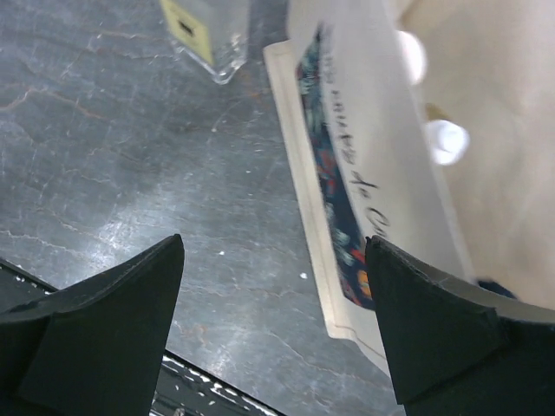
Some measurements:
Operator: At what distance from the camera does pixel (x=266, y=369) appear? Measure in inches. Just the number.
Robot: 15.3
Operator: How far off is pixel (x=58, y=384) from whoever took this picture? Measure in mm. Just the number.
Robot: 66
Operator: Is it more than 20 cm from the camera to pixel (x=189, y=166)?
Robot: Yes.
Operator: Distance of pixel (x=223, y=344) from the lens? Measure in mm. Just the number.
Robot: 384
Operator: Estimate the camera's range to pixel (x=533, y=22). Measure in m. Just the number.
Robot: 0.220
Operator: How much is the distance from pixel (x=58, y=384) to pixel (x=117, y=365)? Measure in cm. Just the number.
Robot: 2.3
